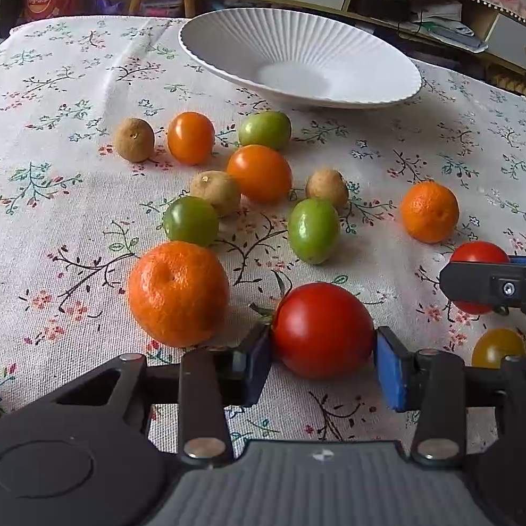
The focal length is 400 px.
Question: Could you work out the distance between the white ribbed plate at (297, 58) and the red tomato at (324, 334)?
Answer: 30.2 centimeters.

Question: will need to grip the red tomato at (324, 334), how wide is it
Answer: 3.7 centimeters.

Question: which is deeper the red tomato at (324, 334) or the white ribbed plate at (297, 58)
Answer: The white ribbed plate.

